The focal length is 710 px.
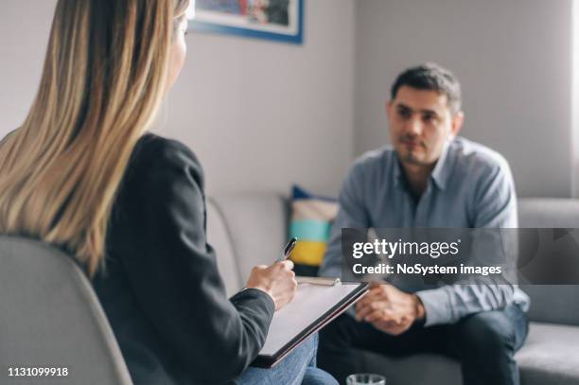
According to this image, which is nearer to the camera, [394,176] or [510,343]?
[510,343]

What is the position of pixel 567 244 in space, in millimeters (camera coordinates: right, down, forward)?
(903, 169, 2295)

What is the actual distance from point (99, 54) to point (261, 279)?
1.45 feet

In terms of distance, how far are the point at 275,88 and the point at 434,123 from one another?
85cm

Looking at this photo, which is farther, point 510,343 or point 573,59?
point 573,59

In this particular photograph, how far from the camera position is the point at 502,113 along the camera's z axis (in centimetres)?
276

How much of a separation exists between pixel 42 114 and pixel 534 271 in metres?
1.78

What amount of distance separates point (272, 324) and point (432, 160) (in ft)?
4.03

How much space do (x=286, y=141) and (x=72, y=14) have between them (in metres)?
1.95

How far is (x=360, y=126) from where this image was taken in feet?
10.6

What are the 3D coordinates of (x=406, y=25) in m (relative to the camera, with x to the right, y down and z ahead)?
(0.50, -0.72, 3.04)

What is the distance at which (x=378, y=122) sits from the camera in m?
3.17

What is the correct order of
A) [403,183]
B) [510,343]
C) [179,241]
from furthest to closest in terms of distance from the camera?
[403,183]
[510,343]
[179,241]

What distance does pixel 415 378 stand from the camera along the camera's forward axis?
78.7 inches

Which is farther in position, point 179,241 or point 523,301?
point 523,301

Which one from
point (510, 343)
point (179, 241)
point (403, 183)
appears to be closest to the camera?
point (179, 241)

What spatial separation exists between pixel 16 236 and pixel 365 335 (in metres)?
1.36

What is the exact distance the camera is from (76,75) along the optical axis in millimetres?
996

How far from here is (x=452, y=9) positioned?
9.48 ft

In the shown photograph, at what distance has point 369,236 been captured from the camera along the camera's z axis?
2.38m

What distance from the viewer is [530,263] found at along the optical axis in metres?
2.33

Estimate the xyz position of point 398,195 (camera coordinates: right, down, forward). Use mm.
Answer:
(358, 9, 2311)

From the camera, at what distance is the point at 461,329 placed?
1.95 m
